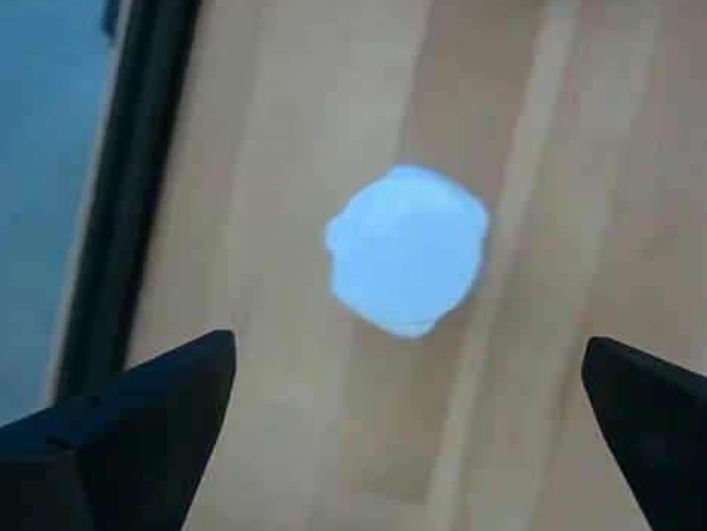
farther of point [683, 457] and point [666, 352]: point [666, 352]
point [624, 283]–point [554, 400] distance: 2.2 in
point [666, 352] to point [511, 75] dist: 5.1 in
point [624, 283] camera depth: 7.7 in
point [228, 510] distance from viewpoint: 8.7 in
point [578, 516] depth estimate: 7.9 in
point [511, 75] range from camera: 7.9 in
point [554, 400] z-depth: 7.9 in
